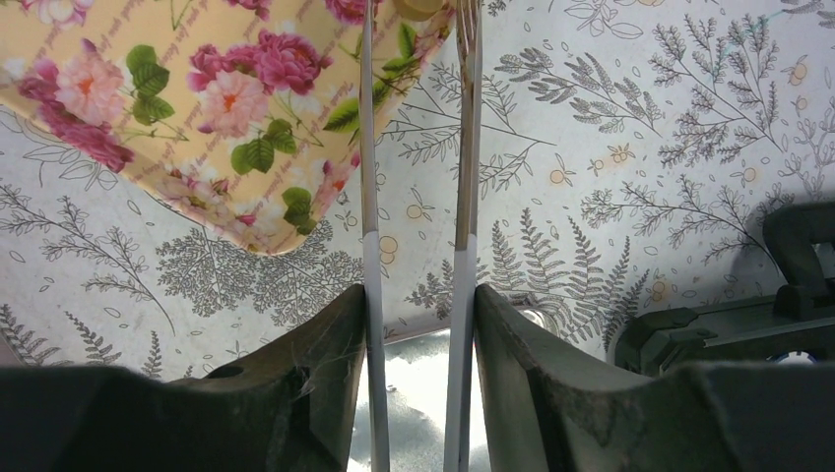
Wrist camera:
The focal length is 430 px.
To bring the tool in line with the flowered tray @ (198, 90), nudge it left.
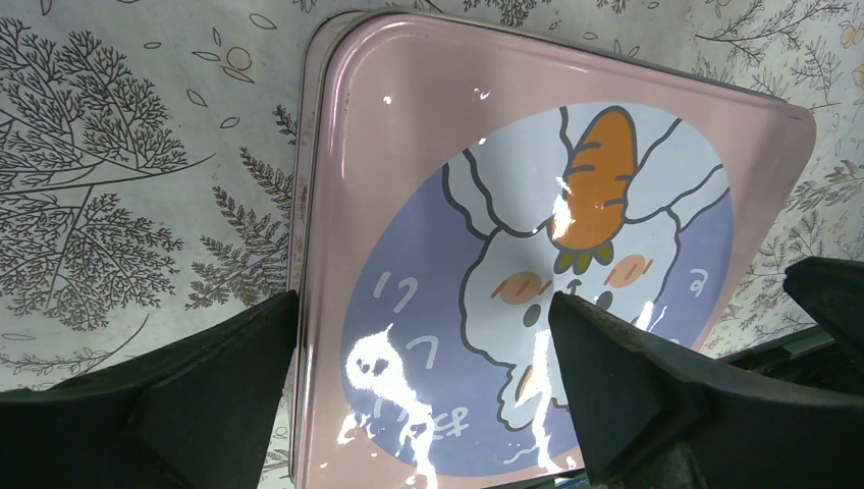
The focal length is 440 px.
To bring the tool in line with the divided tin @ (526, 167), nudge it right.
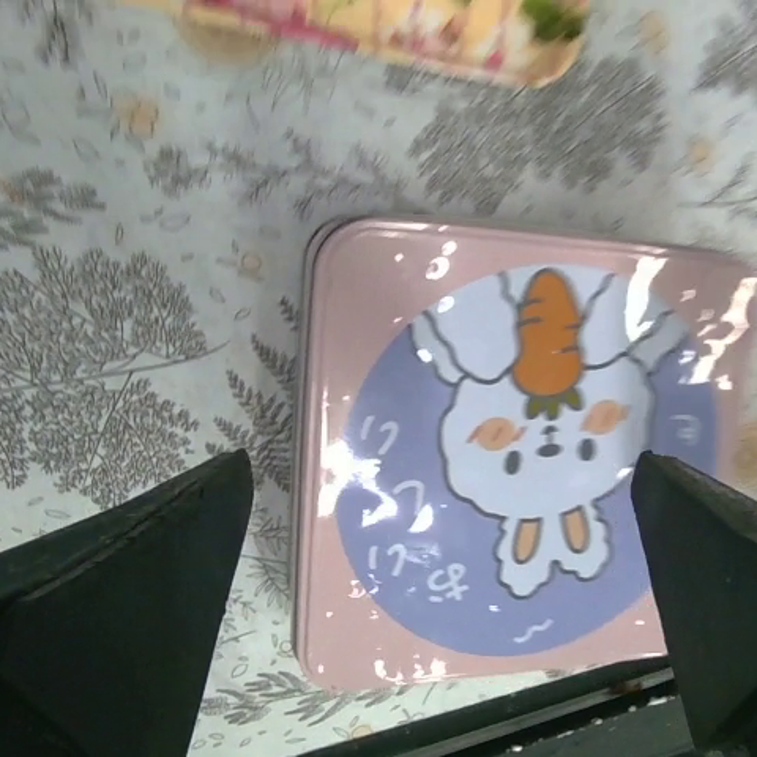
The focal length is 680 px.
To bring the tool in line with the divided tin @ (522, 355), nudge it right.
